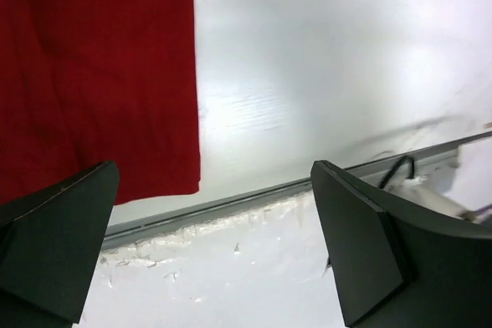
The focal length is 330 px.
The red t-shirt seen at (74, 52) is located 13.3 centimetres from the end effector's fingertips.
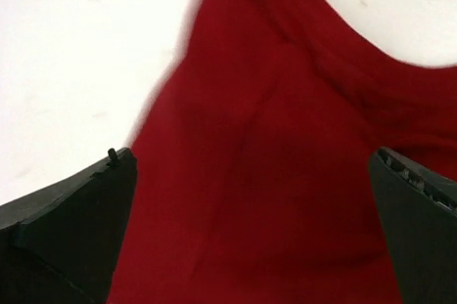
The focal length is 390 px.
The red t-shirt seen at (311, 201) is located 9.1 centimetres from the end effector's fingertips.
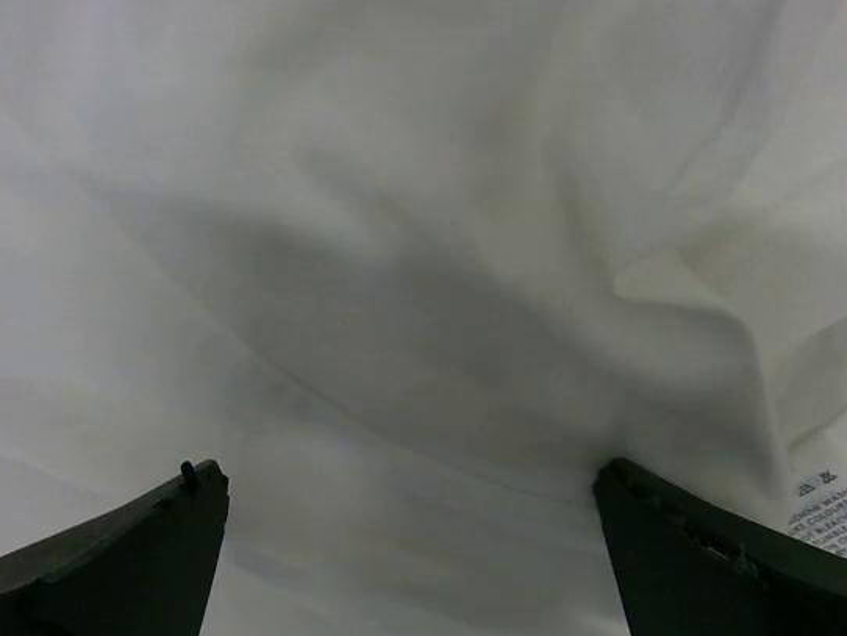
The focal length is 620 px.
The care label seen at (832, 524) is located 9.8 centimetres from the end effector's fingertips.
